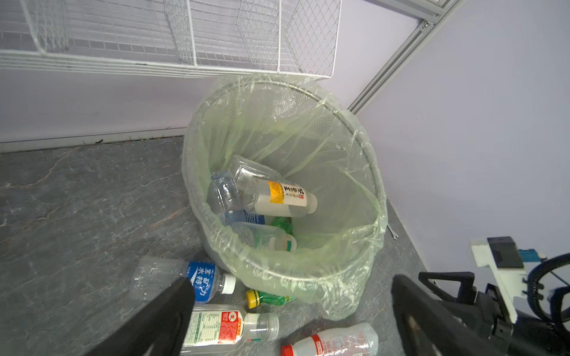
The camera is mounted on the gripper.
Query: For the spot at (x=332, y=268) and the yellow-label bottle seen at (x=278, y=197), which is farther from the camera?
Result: the yellow-label bottle seen at (x=278, y=197)
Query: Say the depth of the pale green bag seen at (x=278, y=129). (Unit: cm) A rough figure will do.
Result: about 35 cm
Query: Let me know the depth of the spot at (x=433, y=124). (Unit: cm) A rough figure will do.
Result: about 60 cm
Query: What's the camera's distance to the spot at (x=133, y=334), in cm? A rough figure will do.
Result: about 6 cm
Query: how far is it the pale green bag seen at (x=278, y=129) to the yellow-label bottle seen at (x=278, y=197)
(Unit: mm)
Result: about 112 mm
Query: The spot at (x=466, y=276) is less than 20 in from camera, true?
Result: yes
